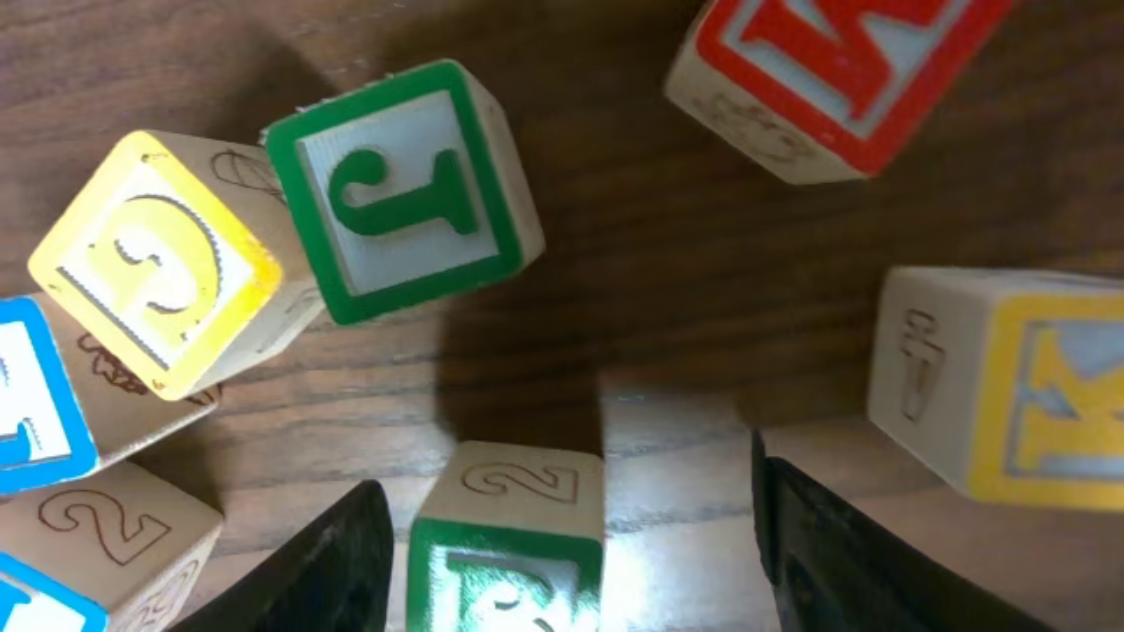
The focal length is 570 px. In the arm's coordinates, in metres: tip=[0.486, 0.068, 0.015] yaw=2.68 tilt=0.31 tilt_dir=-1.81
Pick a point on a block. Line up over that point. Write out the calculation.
Block: pixel (396, 157)
Spot straight below the gripper: (555, 522)
Error right in the picture ~ -0.021 m
Error up in the picture ~ 0.058 m
Picture right, in the arm's axes = (cos(yaw), sin(yaw)) = (cos(2.68), sin(2.68)) = (-0.895, 0.445)
Picture up, in the arm's axes = (-sin(yaw), cos(yaw)) = (-0.445, -0.895)
Move = error right * picture right + error up * picture up = -0.021 * (-0.895, 0.445) + 0.058 * (-0.445, -0.895) = (-0.007, -0.061) m
New position = tip + move = (0.486, 0.068) + (-0.007, -0.061) = (0.479, 0.007) m
Distance to move = sqrt((-0.007)**2 + (-0.061)**2) = 0.061 m
Lined up to begin with (within 0.02 m)? 0.061 >= 0.02, so no
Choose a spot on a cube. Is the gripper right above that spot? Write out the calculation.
Cube: pixel (996, 380)
Spot straight below the gripper: (555, 522)
Error right in the picture ~ 0.061 m
Error up in the picture ~ 0.028 m
Picture right, in the arm's axes = (cos(yaw), sin(yaw)) = (cos(2.68), sin(2.68)) = (-0.895, 0.445)
Picture up, in the arm's axes = (-sin(yaw), cos(yaw)) = (-0.445, -0.895)
Move = error right * picture right + error up * picture up = 0.061 * (-0.895, 0.445) + 0.028 * (-0.445, -0.895) = (-0.067, 0.002) m
New position = tip + move = (0.486, 0.068) + (-0.067, 0.002) = (0.419, 0.070) m
Distance to move = sqrt((-0.067)**2 + 0.002**2) = 0.067 m
Lined up (within 0.02 m)? 0.067 >= 0.02, so no
